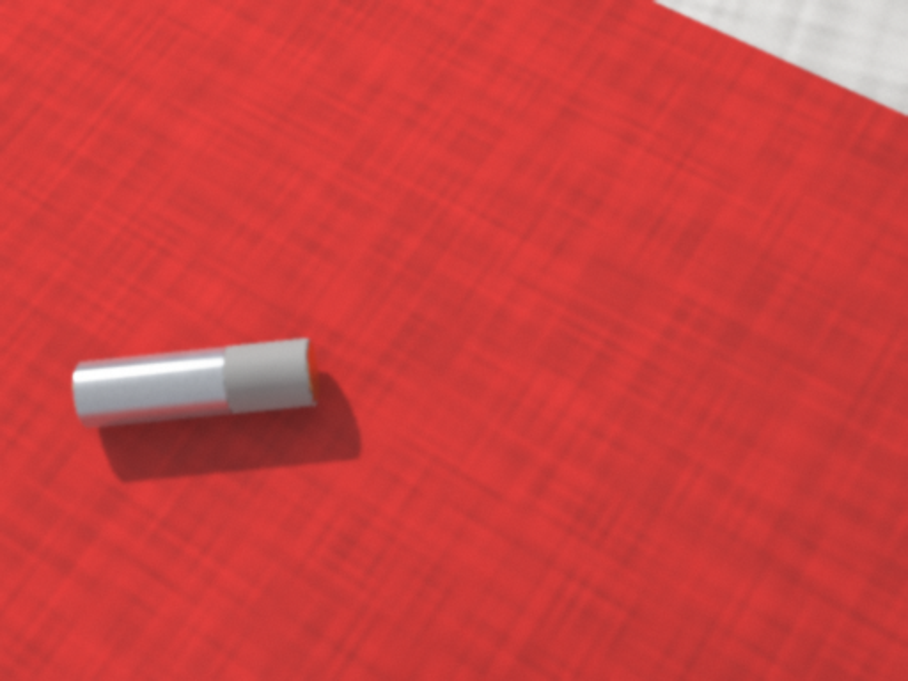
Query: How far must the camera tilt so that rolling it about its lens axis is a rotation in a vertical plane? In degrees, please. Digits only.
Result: 66
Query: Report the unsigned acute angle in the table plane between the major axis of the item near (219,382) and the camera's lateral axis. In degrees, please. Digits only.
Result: 4
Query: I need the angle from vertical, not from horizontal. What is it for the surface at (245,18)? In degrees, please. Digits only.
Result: 90
